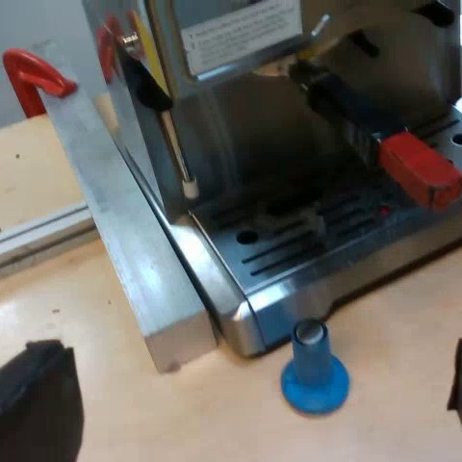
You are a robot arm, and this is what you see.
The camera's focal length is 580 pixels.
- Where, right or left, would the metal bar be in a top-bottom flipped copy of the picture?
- Left
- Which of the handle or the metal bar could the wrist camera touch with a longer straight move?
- The metal bar
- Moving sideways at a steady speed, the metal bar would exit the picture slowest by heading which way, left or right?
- Right
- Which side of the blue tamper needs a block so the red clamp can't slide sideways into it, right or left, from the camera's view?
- Left
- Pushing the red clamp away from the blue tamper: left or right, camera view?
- Left
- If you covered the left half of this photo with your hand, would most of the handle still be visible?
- Yes
